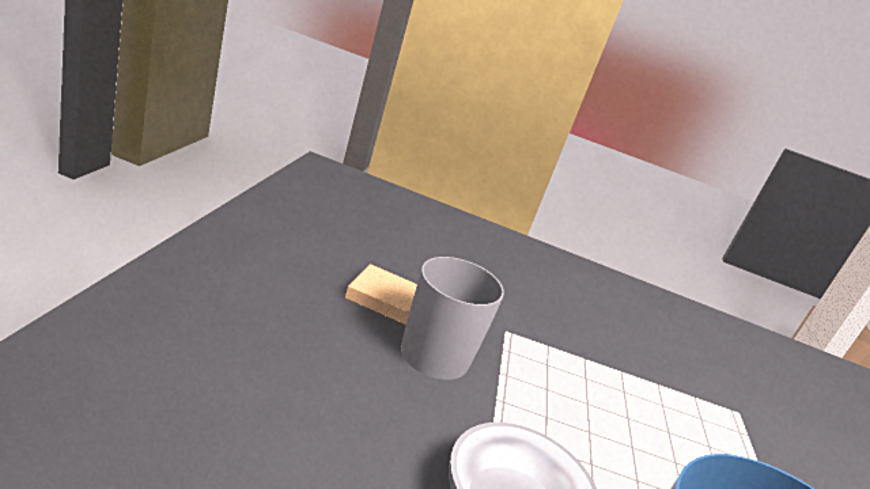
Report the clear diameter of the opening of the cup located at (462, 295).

6.0cm

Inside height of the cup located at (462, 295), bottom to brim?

6.4cm

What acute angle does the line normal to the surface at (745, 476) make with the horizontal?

0°

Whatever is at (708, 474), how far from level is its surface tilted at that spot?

89°

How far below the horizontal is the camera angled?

26°

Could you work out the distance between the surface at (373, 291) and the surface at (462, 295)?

7.6cm

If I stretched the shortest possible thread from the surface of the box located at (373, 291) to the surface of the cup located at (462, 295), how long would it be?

0.7cm

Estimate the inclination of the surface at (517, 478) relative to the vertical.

90°

